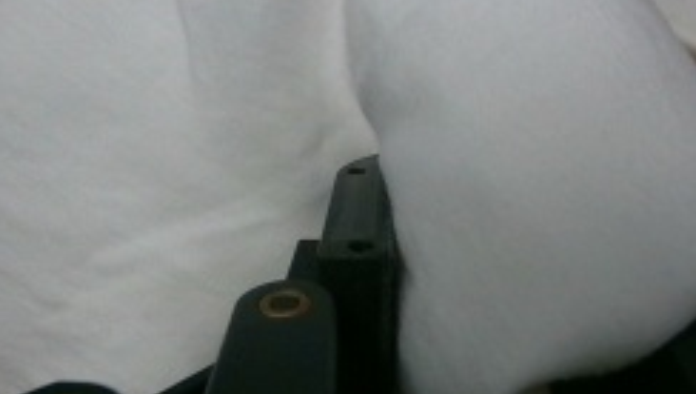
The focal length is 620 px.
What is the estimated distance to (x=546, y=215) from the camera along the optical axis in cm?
6.7

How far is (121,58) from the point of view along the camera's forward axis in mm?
114

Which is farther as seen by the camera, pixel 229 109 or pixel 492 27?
pixel 229 109

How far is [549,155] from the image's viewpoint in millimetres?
67

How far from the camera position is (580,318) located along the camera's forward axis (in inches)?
2.62

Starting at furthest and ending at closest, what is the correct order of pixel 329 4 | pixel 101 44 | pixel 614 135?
pixel 101 44, pixel 329 4, pixel 614 135

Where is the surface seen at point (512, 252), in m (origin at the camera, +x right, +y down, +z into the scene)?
(0.019, 0.006, 0.070)

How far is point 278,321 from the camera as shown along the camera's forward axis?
68 mm

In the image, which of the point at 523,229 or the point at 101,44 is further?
the point at 101,44

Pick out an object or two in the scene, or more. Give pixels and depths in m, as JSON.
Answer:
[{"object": "cloth", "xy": [500, 224], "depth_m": 0.070}]

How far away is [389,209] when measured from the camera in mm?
86

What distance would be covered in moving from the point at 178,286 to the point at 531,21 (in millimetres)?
75

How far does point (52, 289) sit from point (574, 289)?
0.093 m

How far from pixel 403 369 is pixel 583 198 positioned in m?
0.033

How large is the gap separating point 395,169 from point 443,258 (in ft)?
0.046

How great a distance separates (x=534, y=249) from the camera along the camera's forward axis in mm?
68

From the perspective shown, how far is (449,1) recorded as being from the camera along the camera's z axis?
7.7cm

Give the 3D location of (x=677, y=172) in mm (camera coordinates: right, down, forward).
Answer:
(35, -3, 63)
